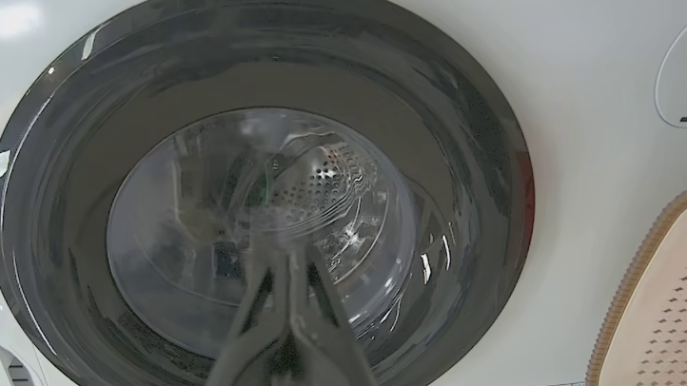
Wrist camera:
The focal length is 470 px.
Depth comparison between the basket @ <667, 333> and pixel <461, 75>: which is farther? basket @ <667, 333>
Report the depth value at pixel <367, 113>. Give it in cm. 34.5
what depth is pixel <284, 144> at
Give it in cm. 41.9
